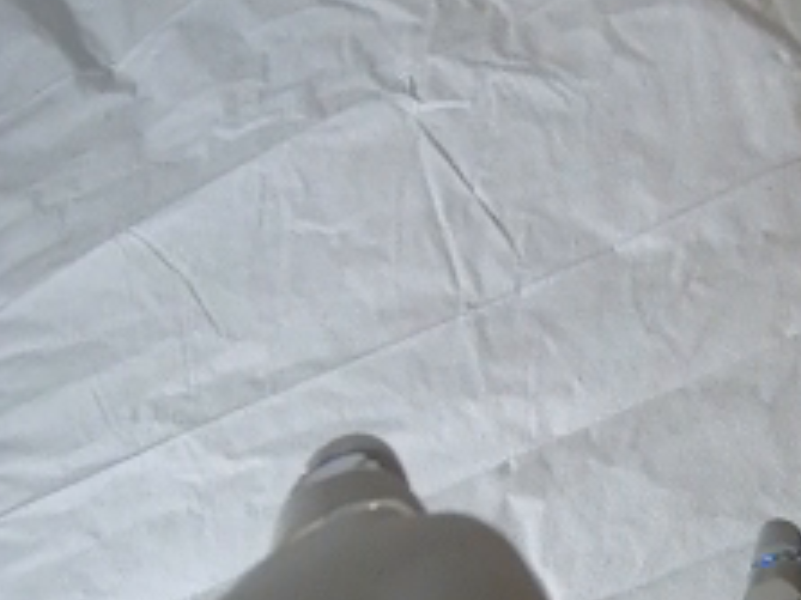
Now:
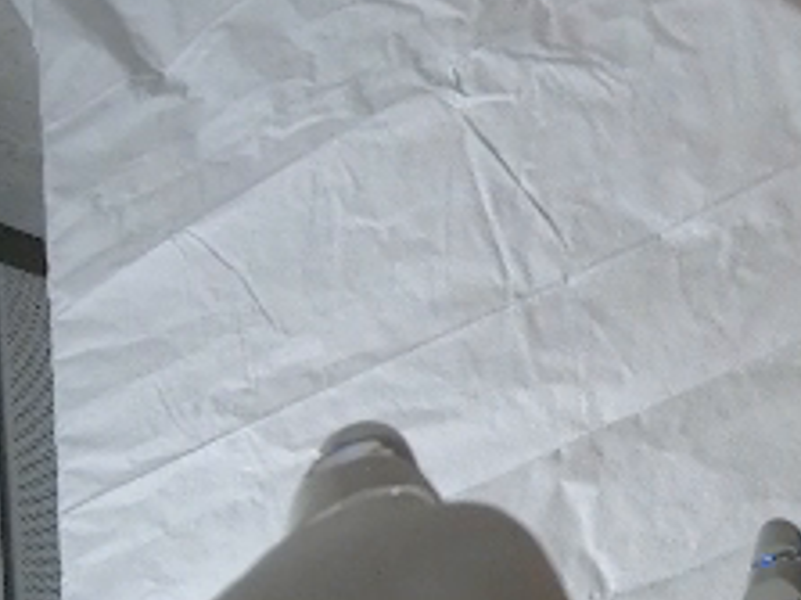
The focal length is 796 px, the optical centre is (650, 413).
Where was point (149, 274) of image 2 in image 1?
[89, 275]
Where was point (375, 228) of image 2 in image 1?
[324, 233]
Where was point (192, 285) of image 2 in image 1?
[134, 287]
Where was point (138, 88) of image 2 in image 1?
[85, 84]
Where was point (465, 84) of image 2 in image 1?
[419, 90]
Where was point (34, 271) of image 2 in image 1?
out of view
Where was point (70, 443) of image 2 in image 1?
out of view
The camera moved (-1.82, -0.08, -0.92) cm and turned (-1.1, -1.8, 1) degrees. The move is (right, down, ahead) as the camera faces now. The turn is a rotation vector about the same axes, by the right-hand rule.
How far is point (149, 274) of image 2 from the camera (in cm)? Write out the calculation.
In image 1: (89, 275)
Lens distortion: small, but non-square pixels can throw off triangulation
Depth ≈ 74.8 cm
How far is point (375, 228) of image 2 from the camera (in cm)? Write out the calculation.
In image 1: (324, 233)
Lens distortion: small, but non-square pixels can throw off triangulation
Depth ≈ 68.4 cm
